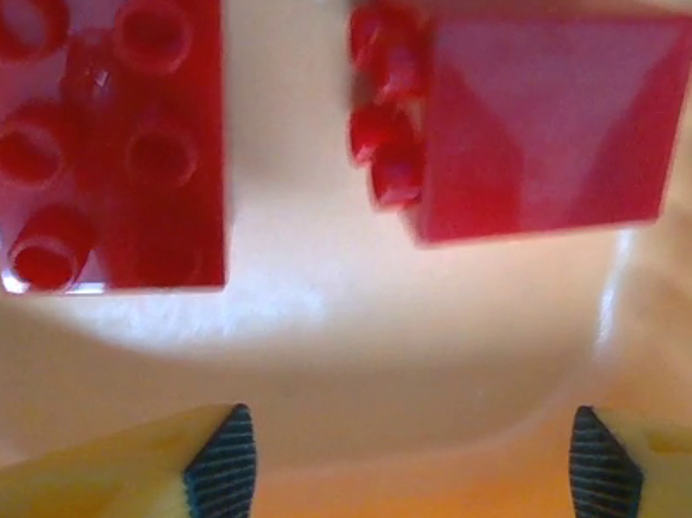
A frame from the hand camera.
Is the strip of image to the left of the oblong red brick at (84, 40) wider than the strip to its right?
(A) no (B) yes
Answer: A
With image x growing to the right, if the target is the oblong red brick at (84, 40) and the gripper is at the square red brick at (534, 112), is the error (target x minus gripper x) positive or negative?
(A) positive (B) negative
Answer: B
